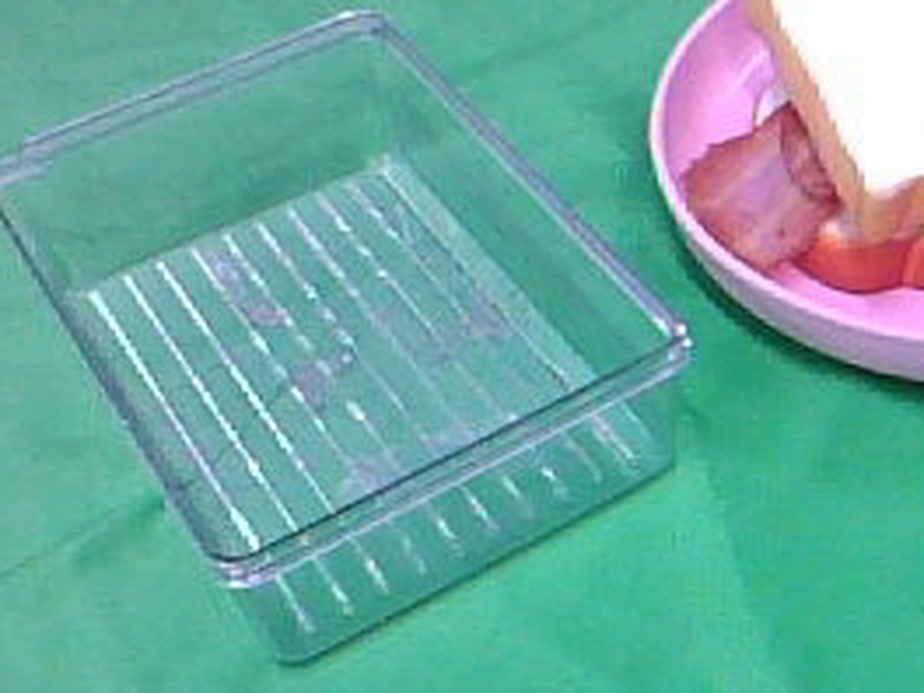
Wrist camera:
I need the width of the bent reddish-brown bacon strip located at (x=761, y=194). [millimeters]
38 mm.
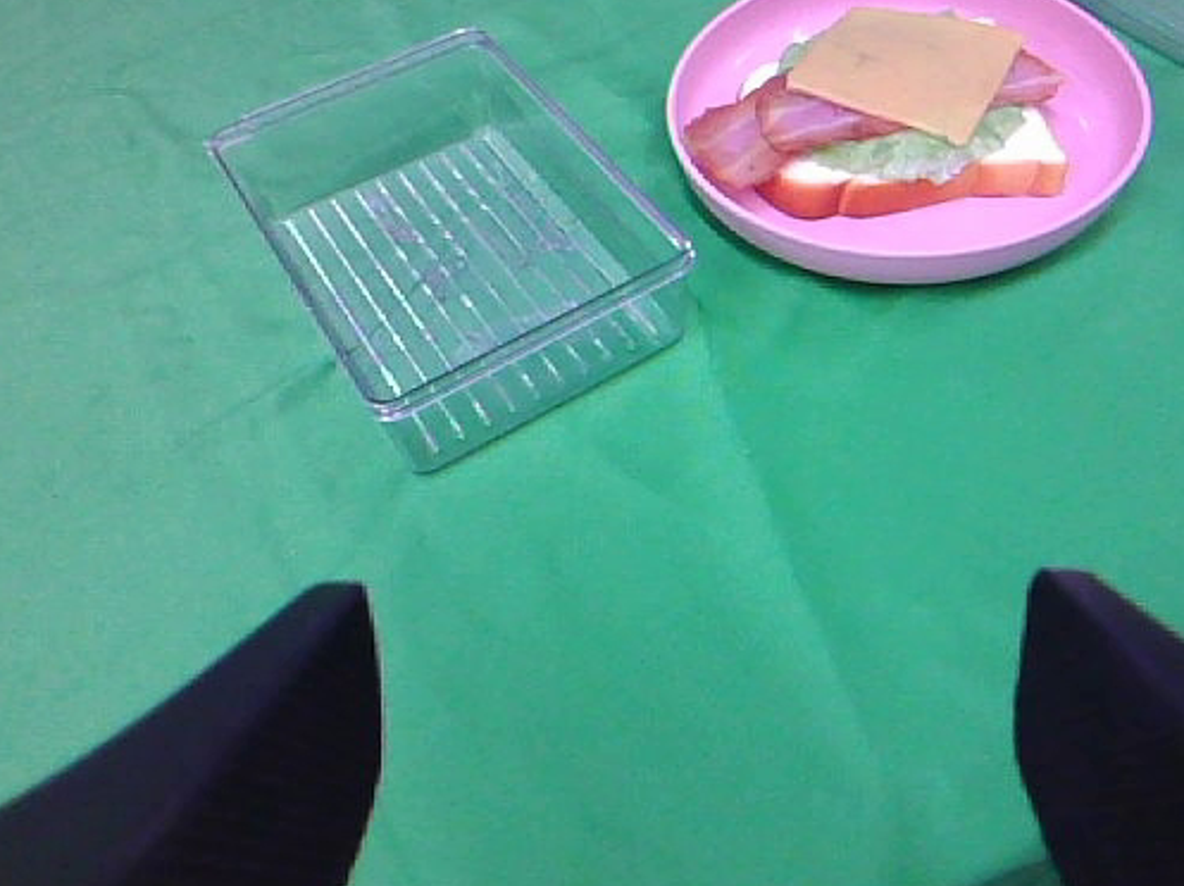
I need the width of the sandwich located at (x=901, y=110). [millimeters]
159 mm.
